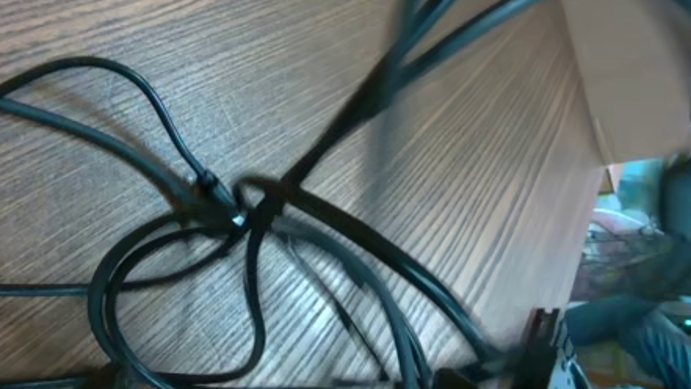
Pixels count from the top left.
proximity winner the spot at pixel (x=325, y=91) vs the spot at pixel (x=148, y=256)	The spot at pixel (x=148, y=256).
range the spot at pixel (x=325, y=91) to the spot at pixel (x=564, y=159)	0.438 m.
which farther the spot at pixel (x=578, y=369) vs the spot at pixel (x=240, y=178)	The spot at pixel (x=578, y=369).
distance between the spot at pixel (x=148, y=256) and the spot at pixel (x=578, y=369)	0.429 m.
more remote of the spot at pixel (x=564, y=159) and the spot at pixel (x=198, y=137)	The spot at pixel (x=564, y=159).
depth reading for the spot at pixel (x=403, y=184)	0.326 m.
range the spot at pixel (x=198, y=137) to the spot at pixel (x=403, y=184)	0.157 m.
